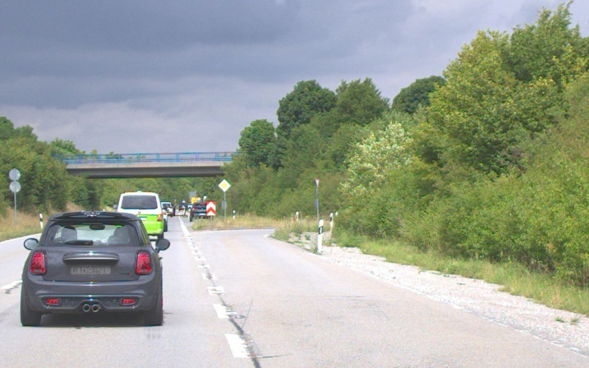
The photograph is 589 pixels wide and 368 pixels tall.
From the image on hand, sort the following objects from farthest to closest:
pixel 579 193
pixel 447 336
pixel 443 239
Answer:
pixel 443 239 > pixel 579 193 > pixel 447 336

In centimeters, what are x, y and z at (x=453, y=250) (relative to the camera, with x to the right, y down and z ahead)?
(470, 196, 5239)

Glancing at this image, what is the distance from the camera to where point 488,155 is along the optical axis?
56.8m

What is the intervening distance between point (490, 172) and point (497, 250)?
456 inches

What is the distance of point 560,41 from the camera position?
55.9 m

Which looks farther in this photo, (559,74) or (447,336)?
(559,74)

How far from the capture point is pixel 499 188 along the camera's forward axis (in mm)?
47466

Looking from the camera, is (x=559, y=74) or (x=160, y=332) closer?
(x=160, y=332)

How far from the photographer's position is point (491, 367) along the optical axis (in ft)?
54.9

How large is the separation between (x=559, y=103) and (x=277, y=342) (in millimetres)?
35803

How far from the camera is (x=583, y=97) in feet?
178

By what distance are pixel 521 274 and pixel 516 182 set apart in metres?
9.82

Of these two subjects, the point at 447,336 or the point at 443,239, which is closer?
the point at 447,336

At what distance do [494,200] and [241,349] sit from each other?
92.0 ft

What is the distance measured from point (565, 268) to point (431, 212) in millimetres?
22358

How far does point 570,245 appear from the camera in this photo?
3543cm

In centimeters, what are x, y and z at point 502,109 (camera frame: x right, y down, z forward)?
(645, -228, 5518)

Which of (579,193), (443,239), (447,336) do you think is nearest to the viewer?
(447,336)

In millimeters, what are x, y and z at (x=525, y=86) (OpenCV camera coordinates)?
(7209, -3016, 55567)

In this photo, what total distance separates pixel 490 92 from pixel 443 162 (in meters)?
8.27

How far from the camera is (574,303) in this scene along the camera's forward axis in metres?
29.5

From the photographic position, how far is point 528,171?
4768 centimetres

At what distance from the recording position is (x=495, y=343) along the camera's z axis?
19.9 m
